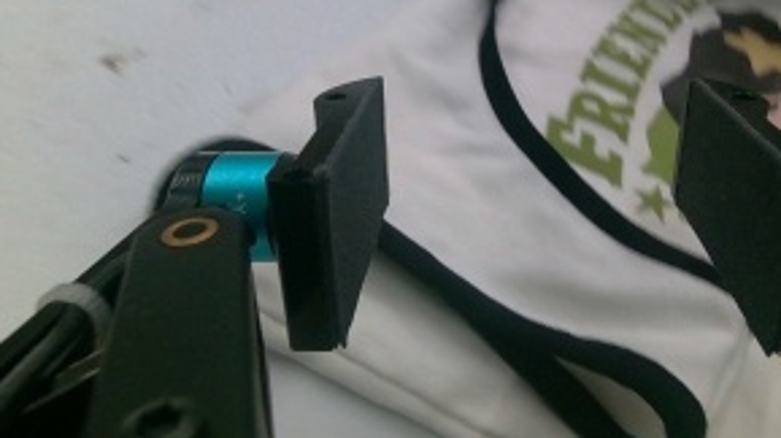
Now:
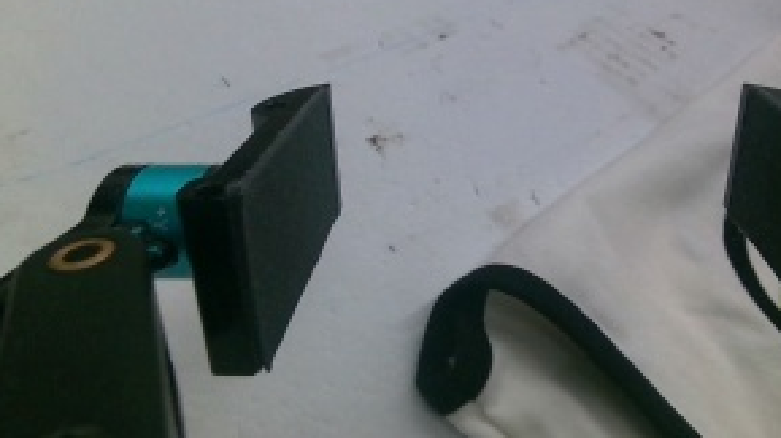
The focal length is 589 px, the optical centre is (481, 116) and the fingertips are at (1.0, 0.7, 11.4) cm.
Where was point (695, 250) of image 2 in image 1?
[454, 98]
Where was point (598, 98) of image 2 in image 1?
out of view
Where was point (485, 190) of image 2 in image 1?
[237, 88]
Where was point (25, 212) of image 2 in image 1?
out of view
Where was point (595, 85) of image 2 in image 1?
out of view
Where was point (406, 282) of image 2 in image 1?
[140, 189]
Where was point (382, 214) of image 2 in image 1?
[113, 129]
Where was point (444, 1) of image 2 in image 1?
out of view
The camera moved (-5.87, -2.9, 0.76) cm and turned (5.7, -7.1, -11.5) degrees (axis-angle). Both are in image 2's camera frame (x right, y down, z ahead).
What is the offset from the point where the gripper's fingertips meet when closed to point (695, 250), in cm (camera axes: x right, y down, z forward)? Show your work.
In image 1: (454, 98)
Lens distortion: small
Without the rotation = (454, 98) rotated by (-5.7, 7.1, 11.5) degrees = (525, 159)
Shift in x = 525 − 695 = -170 px
Pixels from centre = 525 − 481 = 44 px
Depth = (focal length × move right − pixels from centre × move ahead) ÷ shift = (589 × (-5.87) − 44 × 0.76) ÷ (-170) = (-3457.43 − 33.44) ÷ (-170) = -3490.87 ÷ (-170) = 20.5 cm
Right of the camera = (x − centre x) × depth ÷ focal length = (695 − 481) × 20.5 ÷ 589 = 7.4 cm
Down from the camera = (y − centre y) × depth ÷ focal length = (250 − 116) × 20.5 ÷ 589 = 4.7 cm
From the fingertips = (right, down, depth) − fingertips = (7.4, 4.7, 20.5) − (1.0, 0.7, 11.4) = (6.4, 4.0, 9.1) cm
Would the fingertips close on that exact spot? no
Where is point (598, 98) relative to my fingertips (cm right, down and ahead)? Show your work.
In image 1: out of view, so can't triangulate
Depth ≈ 26.1 cm
Right of the camera = (x − centre x) × depth ÷ focal length = (598 − 481) × 26.1 ÷ 589 = 5.2 cm
Down from the camera = (y − centre y) × depth ÷ focal length = (98 − 116) × 26.1 ÷ 589 = -0.8 cm
From the fingertips = (right, down, depth) − fingertips = (5.2, -0.8, 26.1) − (1.0, 0.7, 11.4) = (4.2, -1.5, 14.7) cm
Would the fingertips close on that exact spot? no
